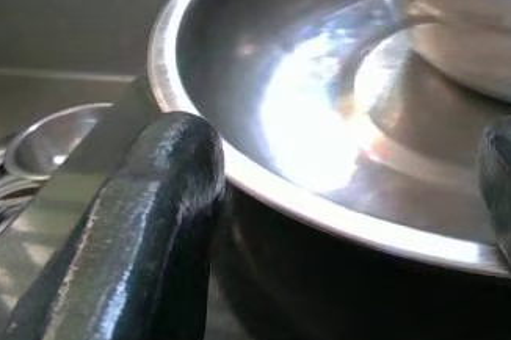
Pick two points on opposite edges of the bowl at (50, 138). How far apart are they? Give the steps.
Real span: about 8.6 cm
Edges: (14, 175), (84, 105)
Span in the image = sqrt((84 - 14)^2 + (175 - 105)^2) = 99 px
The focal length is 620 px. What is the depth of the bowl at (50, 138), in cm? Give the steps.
Distance from the camera = focal length * real span / span in the image = 620 * 8.6 / 99 = 53.9 cm
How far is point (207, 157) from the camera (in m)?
0.09
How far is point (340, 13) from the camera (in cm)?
21.6
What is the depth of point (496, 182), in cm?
9.3
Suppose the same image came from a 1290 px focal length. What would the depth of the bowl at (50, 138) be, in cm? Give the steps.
Distance from the camera = focal length * real span / span in the image = 1290 * 8.6 / 99 = 112.1 cm
